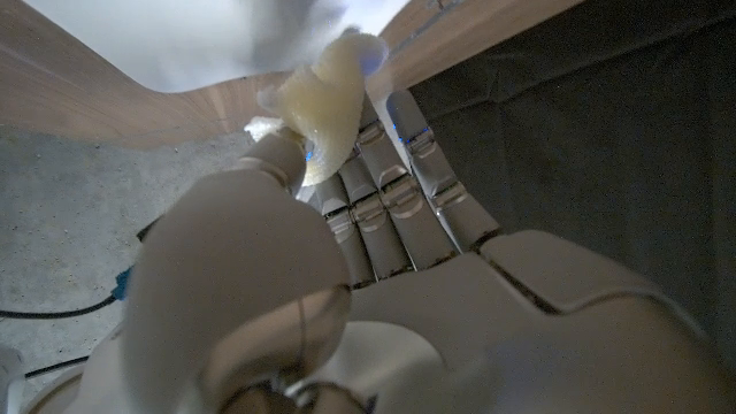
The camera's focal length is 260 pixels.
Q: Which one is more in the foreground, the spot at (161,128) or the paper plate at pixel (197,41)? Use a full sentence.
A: Of the spot at (161,128) and the paper plate at pixel (197,41), the shallower in depth is the paper plate at pixel (197,41).
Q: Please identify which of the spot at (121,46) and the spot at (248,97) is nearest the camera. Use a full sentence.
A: The nearer to the camera, of the spot at (121,46) and the spot at (248,97), is the spot at (121,46).
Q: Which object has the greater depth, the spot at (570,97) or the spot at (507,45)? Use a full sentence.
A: Seen from the camera, of the spot at (570,97) and the spot at (507,45) the further one is the spot at (507,45).
